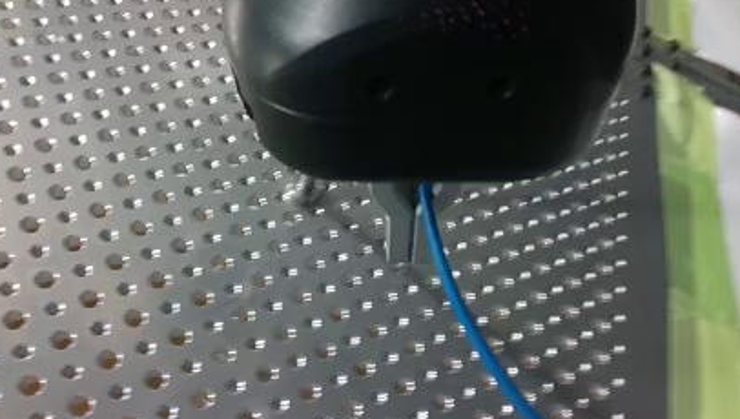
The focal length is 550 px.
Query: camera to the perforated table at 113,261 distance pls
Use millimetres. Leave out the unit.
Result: 251
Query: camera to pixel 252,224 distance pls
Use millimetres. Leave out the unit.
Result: 279
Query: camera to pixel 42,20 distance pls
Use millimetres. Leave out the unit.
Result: 309
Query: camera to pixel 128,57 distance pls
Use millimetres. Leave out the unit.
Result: 314
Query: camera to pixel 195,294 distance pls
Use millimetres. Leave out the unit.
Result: 251
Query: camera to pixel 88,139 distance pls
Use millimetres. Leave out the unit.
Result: 277
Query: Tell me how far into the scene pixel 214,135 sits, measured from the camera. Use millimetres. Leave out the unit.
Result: 302
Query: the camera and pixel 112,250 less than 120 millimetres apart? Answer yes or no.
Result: no
